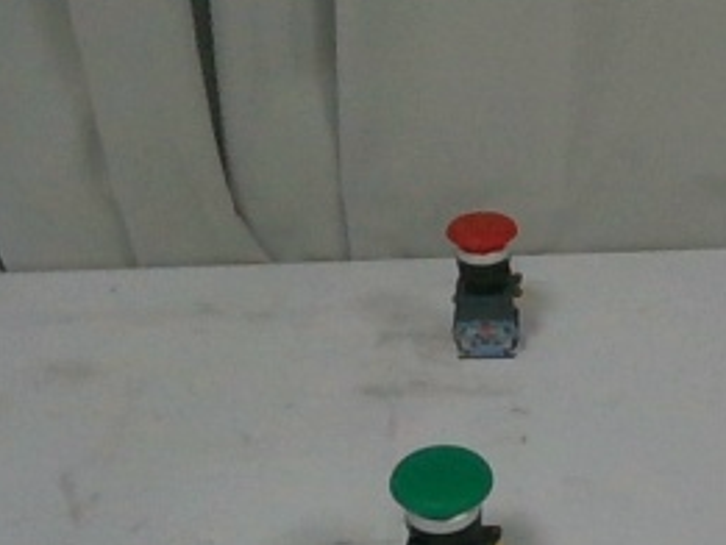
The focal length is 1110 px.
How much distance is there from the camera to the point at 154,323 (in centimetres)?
67.2

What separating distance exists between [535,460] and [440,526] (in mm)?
143

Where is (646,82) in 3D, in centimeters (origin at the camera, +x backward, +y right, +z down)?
(-62.4, 16.2, -10.9)

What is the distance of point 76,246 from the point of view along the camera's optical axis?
0.73 meters

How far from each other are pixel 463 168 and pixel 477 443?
0.20 m

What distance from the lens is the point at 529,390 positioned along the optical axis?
573 millimetres

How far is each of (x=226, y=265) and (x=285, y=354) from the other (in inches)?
4.78

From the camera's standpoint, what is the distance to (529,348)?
23.96 inches

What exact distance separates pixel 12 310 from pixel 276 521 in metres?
0.28

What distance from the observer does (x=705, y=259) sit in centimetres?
68.1

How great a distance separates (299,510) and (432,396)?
0.342 ft

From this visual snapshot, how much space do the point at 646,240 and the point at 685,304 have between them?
0.07 metres

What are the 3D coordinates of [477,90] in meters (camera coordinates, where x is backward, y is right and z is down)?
(-0.636, 0.066, -0.104)

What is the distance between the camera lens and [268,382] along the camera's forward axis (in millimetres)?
603

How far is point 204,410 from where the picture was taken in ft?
1.93

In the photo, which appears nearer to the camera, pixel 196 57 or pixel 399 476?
pixel 399 476

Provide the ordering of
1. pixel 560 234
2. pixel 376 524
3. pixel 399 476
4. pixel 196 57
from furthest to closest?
pixel 560 234 → pixel 196 57 → pixel 376 524 → pixel 399 476

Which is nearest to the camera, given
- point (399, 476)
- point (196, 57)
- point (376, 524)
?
point (399, 476)

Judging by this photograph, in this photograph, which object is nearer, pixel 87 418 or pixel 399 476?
pixel 399 476

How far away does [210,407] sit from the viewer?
0.59 meters

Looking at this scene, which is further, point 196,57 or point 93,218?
point 93,218

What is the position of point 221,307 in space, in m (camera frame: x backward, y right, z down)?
(-0.683, -0.083, 0.022)

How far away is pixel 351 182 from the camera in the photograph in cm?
67.8
